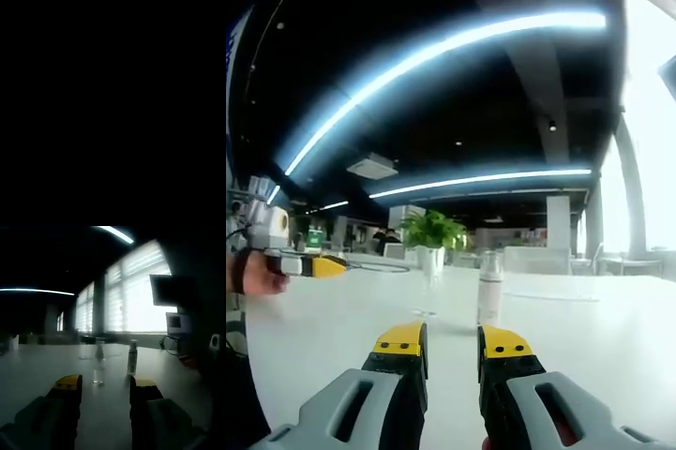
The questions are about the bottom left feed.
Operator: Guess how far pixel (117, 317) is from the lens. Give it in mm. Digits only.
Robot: 2119
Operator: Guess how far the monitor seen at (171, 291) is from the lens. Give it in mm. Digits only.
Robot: 815
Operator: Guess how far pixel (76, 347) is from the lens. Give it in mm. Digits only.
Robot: 936
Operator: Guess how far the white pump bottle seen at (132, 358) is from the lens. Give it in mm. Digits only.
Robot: 315
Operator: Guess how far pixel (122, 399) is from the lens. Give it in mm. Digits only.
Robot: 187
